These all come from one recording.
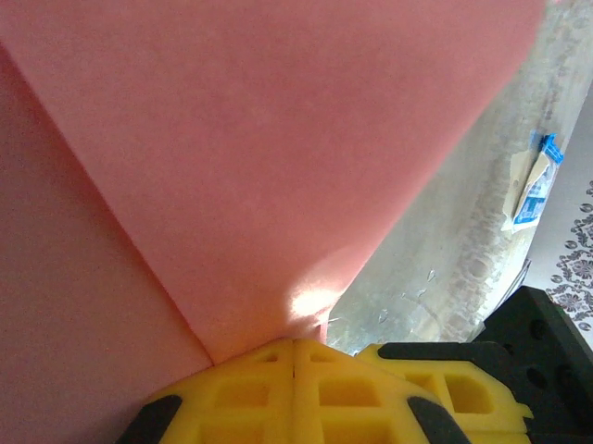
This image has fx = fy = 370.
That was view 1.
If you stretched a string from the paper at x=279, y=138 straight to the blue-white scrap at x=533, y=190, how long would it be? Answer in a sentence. They're about 32.5 centimetres apart.
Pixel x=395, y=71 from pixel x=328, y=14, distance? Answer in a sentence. It's about 2.7 centimetres.
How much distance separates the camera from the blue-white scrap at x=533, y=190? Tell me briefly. 31.3 centimetres from the camera.
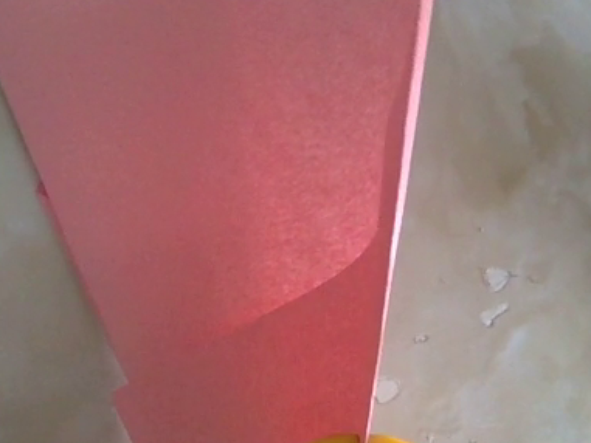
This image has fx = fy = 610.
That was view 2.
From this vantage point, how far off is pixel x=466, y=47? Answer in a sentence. Pixel x=466, y=47 sits about 18.2 centimetres away.
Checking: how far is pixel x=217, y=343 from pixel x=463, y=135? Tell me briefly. Just about 9.3 centimetres.
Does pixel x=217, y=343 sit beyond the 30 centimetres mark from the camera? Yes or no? No
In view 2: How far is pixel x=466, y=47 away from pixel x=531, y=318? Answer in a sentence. The distance is about 8.3 centimetres.
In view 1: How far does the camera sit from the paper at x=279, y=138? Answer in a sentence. It's about 6.8 centimetres away.
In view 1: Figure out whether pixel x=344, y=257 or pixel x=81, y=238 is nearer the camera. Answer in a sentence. It's pixel x=81, y=238.
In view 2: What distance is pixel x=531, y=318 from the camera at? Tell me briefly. Looks like 16.2 centimetres.
